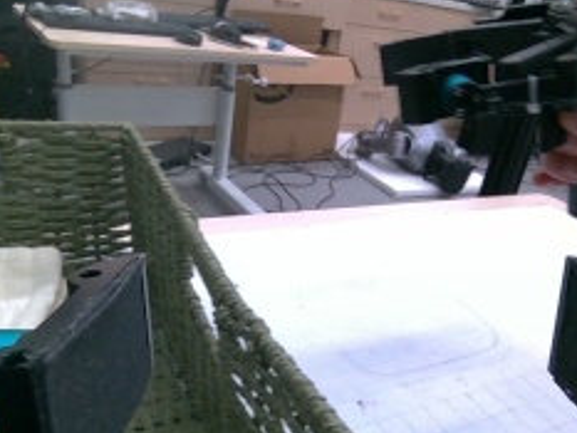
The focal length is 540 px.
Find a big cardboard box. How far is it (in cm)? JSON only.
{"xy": [286, 112], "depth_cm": 259.7}
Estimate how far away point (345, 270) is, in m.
0.51
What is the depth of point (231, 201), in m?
2.09
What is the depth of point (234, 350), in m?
0.23
